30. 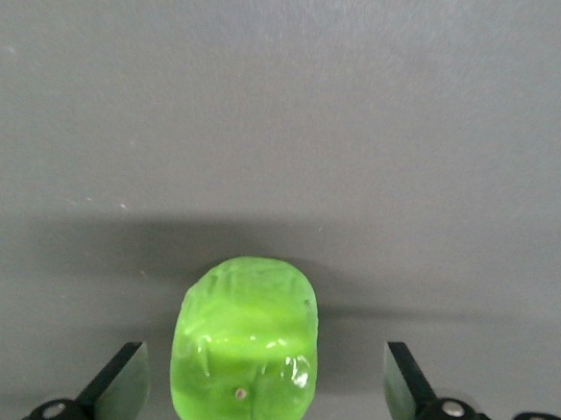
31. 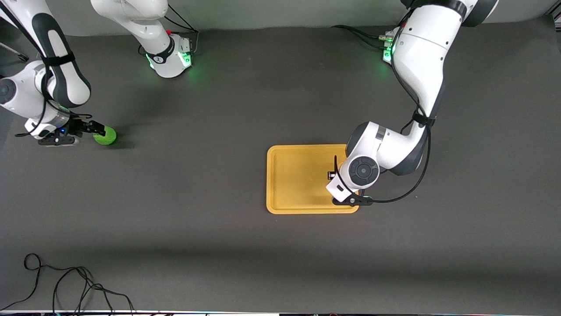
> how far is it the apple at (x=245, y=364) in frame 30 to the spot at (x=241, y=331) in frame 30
1.1 centimeters
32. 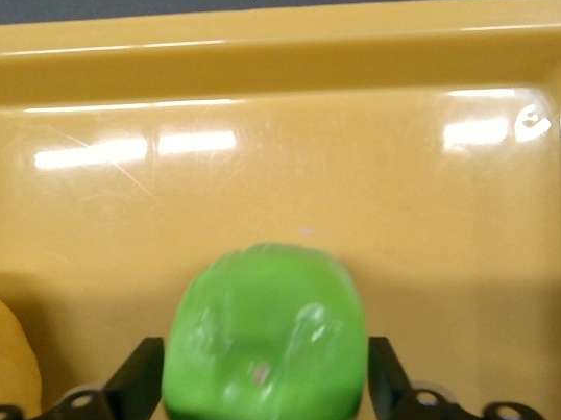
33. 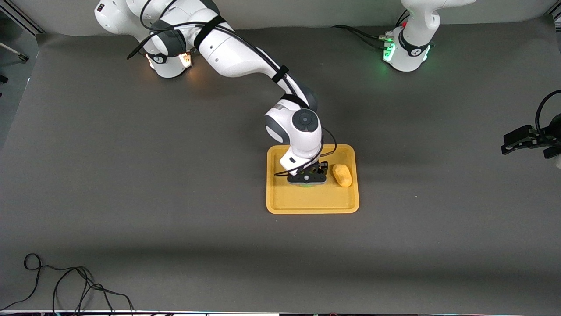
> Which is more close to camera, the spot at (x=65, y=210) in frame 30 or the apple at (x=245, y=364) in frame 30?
The apple at (x=245, y=364) in frame 30
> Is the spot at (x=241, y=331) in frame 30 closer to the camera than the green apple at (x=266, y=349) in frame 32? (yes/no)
No
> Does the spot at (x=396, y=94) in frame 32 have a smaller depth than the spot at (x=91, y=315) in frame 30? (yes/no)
Yes
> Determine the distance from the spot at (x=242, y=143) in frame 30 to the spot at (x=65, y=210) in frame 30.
9.7 centimeters
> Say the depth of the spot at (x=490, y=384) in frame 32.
17.2 centimeters
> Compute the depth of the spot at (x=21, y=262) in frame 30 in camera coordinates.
21.2 centimeters
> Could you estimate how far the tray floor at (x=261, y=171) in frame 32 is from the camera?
18.2 centimeters
